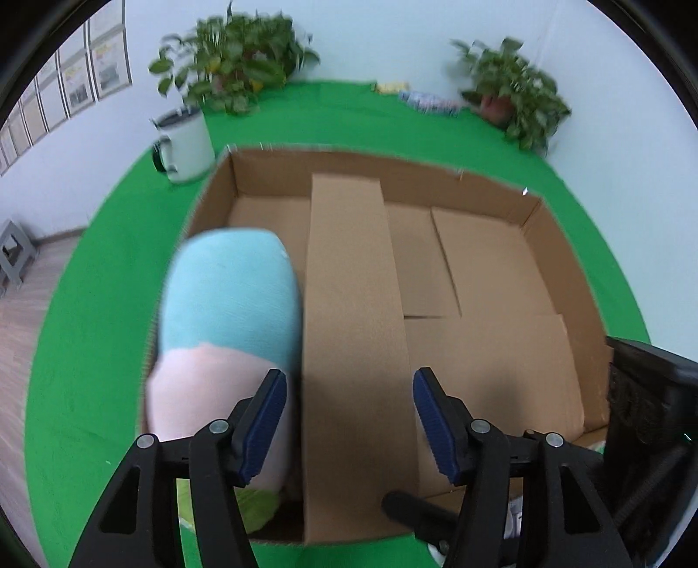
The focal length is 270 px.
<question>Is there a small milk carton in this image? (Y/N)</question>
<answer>N</answer>
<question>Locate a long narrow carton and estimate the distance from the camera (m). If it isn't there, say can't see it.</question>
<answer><349, 284>, 0.167 m</answer>
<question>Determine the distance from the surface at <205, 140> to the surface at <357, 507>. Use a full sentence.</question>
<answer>distance from the surface at <205, 140> to the surface at <357, 507> is roughly 0.491 m</answer>
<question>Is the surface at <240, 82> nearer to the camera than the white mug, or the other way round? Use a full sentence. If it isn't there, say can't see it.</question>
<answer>Between the white mug and the surface at <240, 82>, the one that comes first in depth is the white mug.</answer>
